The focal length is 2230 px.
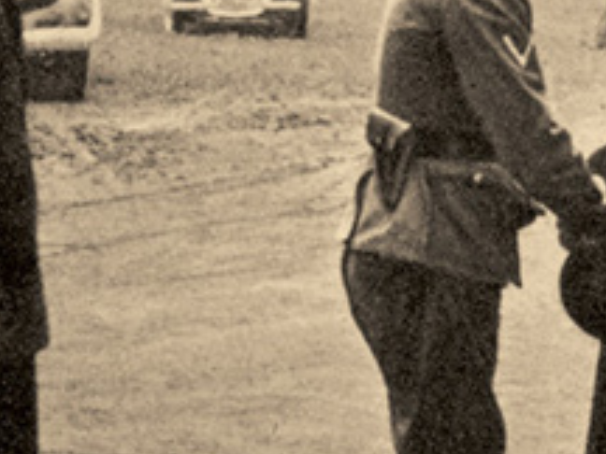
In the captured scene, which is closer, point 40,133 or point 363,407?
point 363,407

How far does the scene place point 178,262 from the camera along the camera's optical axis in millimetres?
10219

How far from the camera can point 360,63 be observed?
21505 millimetres

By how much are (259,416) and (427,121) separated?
10.2 feet

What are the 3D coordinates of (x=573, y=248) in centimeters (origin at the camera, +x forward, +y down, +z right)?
(426, 4, 52)

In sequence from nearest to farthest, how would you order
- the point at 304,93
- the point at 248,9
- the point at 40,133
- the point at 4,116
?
1. the point at 4,116
2. the point at 40,133
3. the point at 304,93
4. the point at 248,9

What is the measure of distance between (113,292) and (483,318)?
17.3 feet

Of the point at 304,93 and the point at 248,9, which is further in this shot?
the point at 248,9

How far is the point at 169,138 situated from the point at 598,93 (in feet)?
16.5

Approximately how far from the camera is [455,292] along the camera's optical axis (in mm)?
4210

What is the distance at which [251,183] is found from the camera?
1307cm

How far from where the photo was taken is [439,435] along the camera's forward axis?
4238mm

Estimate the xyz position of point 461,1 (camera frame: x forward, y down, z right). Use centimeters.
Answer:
(416, -42, 30)

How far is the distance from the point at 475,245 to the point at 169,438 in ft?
9.14

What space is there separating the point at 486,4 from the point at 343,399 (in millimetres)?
3526

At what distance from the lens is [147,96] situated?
17.8 meters

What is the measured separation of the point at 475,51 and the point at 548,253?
7040mm

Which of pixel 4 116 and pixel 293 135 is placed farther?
pixel 293 135

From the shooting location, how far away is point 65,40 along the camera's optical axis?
1750 cm

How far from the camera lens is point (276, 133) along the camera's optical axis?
51.4 feet

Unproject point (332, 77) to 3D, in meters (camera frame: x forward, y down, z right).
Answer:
(20.03, -1.35, 0.26)

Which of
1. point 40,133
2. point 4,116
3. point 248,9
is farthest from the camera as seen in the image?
point 248,9

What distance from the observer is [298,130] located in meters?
15.9
